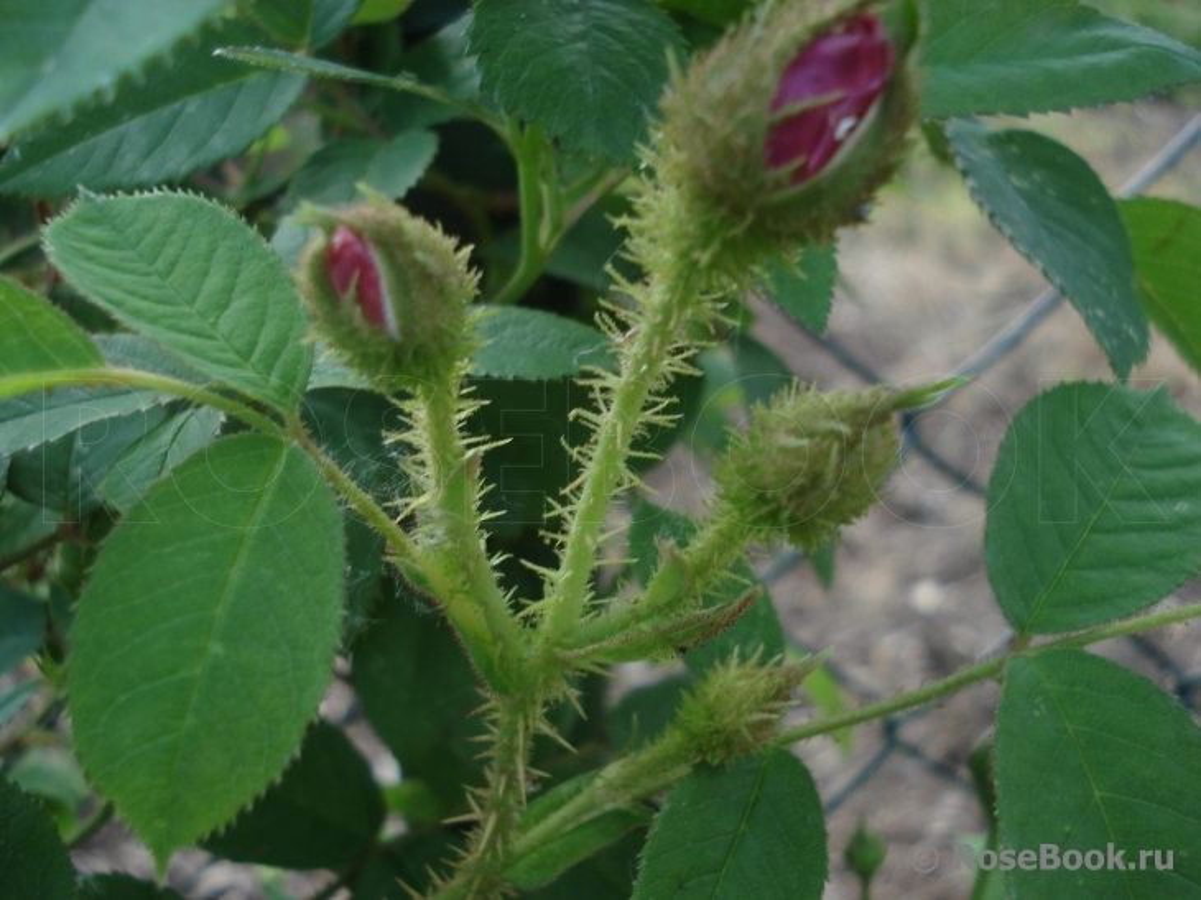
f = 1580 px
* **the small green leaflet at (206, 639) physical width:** 2.5 centimeters
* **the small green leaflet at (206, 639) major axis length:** 4.0 centimeters
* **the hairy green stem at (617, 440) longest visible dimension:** 4.2 centimeters
